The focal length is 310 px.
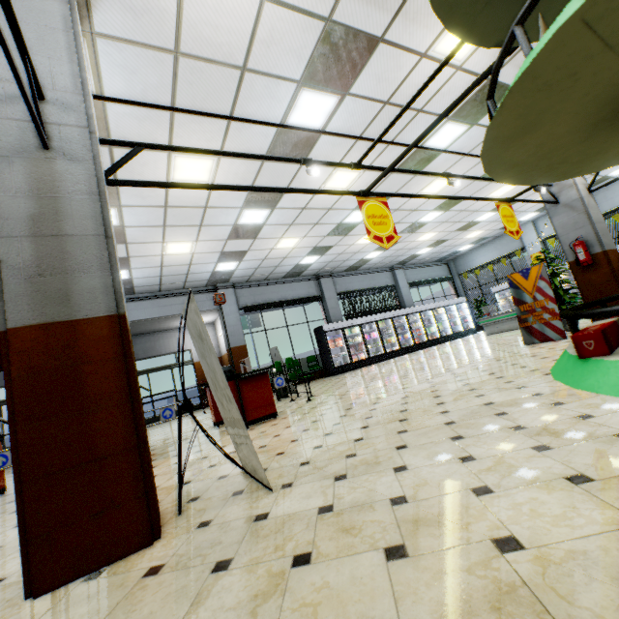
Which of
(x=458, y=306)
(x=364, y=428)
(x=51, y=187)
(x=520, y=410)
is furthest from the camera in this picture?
(x=458, y=306)

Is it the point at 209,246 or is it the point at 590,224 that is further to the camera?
the point at 209,246

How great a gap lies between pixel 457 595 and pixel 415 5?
588 cm

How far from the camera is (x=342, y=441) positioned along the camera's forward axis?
3.21m

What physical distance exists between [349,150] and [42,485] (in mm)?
7023

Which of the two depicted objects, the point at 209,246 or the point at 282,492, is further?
the point at 209,246

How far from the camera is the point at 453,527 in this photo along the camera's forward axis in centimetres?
140

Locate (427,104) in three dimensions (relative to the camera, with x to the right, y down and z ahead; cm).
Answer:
(225, -392, 593)

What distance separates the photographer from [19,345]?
6.45ft

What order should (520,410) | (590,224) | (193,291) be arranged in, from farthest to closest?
1. (193,291)
2. (590,224)
3. (520,410)

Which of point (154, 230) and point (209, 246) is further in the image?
point (209, 246)

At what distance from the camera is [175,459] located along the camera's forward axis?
14.8ft

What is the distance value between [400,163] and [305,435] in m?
6.86

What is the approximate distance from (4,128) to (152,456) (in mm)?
4953

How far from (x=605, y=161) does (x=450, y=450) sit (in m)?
1.95

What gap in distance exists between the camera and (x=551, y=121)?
758 millimetres

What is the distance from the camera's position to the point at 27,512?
179cm

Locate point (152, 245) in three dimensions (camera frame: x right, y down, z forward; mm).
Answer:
(-4316, -1766, 8500)

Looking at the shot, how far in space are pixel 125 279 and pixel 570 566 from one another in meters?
11.7

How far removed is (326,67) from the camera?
461cm

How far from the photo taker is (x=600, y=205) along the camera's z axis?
13.9 m

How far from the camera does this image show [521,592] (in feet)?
3.26

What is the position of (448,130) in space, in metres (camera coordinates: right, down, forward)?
(3.07, -3.97, 6.86)
